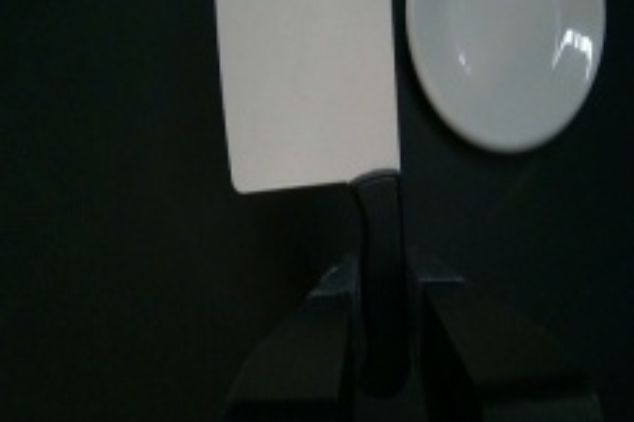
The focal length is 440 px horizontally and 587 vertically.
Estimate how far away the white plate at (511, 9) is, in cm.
21.9
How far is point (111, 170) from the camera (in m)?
0.206
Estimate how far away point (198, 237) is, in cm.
20.7
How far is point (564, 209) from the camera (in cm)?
21.8
